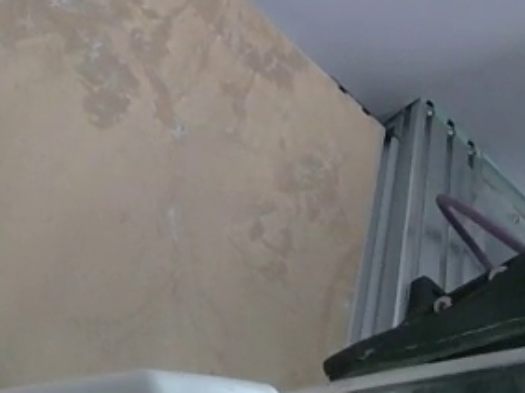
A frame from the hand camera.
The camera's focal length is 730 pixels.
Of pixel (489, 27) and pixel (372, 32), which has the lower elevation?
pixel (372, 32)
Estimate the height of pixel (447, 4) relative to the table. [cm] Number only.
8.1
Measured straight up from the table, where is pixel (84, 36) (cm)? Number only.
0.0
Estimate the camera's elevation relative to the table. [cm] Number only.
27.3
